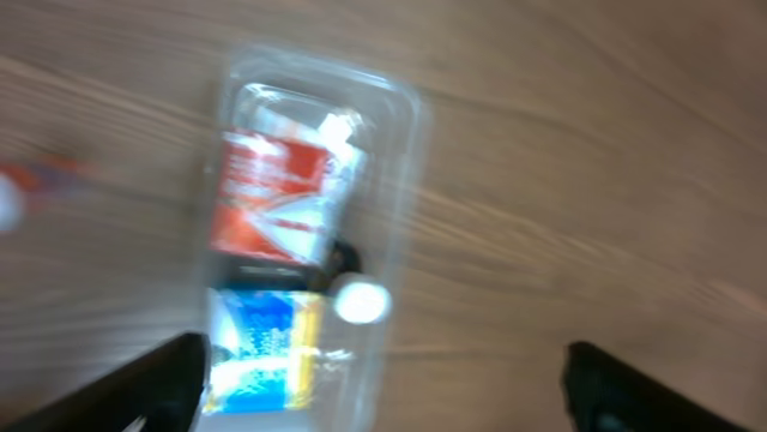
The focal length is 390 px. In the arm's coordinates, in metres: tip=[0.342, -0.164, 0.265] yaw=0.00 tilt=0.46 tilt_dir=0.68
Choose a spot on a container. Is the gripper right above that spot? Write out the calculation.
Container: pixel (411, 132)
Where the gripper would land: (283, 215)
Gap right in the image ~ 0.132 m
Gap up in the image ~ 0.064 m
Image right, in the arm's axes = (cos(yaw), sin(yaw)) = (cos(0.00), sin(0.00)) = (1.000, 0.000)
Image up, in the arm's axes = (-sin(yaw), cos(yaw)) = (0.000, 1.000)
Move = gap right * image right + gap up * image up = 0.132 * (1.000, 0.000) + 0.064 * (0.000, 1.000) = (0.132, 0.064) m
New position = tip + move = (0.342, -0.164) + (0.132, 0.064) = (0.474, -0.100) m
Distance to move = sqrt(0.132**2 + 0.064**2) = 0.147 m
Lined up (within 0.02 m)? 0.147 >= 0.02, so no
